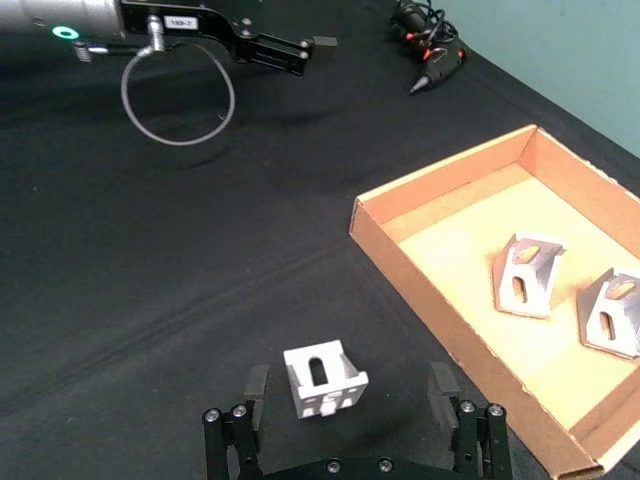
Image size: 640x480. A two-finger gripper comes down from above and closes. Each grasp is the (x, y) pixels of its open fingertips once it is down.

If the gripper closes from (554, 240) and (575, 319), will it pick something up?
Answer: No

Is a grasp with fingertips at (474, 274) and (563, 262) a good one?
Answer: Yes

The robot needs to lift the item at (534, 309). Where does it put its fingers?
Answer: [[484, 271], [563, 285]]

